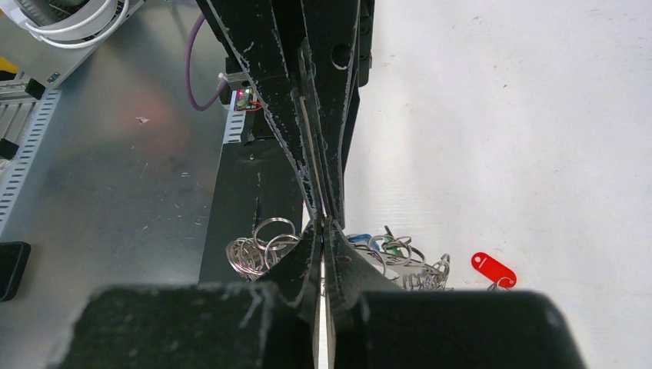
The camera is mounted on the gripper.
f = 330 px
[request] What is the depth value of pixel x=520, y=42 in centimetres? A rough figure will do.
[reply] The camera is 47 cm from pixel x=520, y=42.
[request] If I'm looking through this camera, how far away is pixel x=597, y=307 in centimetres? A rough figure will do.
[reply] It's roughly 33 cm from the lens.
[request] Which is closer to the camera if you compare pixel x=361, y=46 and pixel x=65, y=161?
[reply] Should be pixel x=361, y=46.
[request] What distance is pixel x=56, y=64 from the camera at in centimetres? A rough figure will do.
[reply] The camera is 59 cm from pixel x=56, y=64.
[request] distance camera pixel x=21, y=196
I need it in centimetres. A rough figure will do.
[reply] About 51 cm.
[request] How far does pixel x=467, y=148 lie from the point of view of this shot in centimetres? A rough figure will do.
[reply] Close to 42 cm.
[request] Distance of pixel x=65, y=161 relative to pixel x=21, y=196 in centimetres? A rough figure will do.
[reply] Roughly 8 cm in a straight line.
